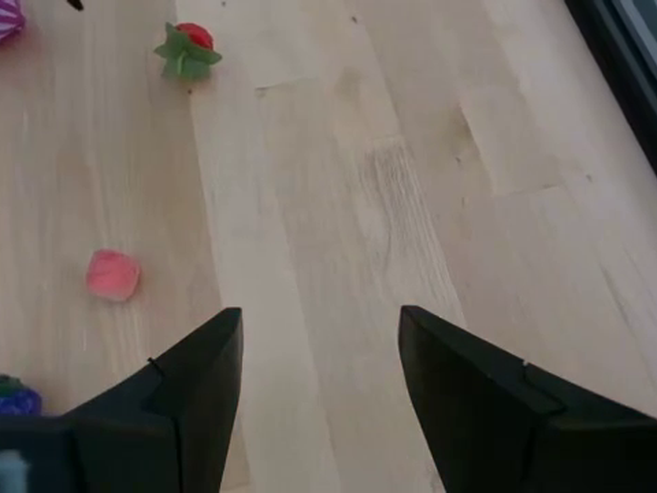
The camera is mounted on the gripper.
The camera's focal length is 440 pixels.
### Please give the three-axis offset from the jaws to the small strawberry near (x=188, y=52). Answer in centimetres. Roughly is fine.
Left 7 cm, then up 7 cm, then forward 23 cm.

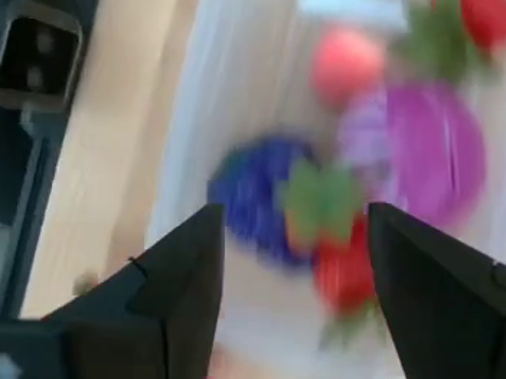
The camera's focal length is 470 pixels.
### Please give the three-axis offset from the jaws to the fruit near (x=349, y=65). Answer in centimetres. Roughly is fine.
Right 3 cm, then up 2 cm, then forward 10 cm.

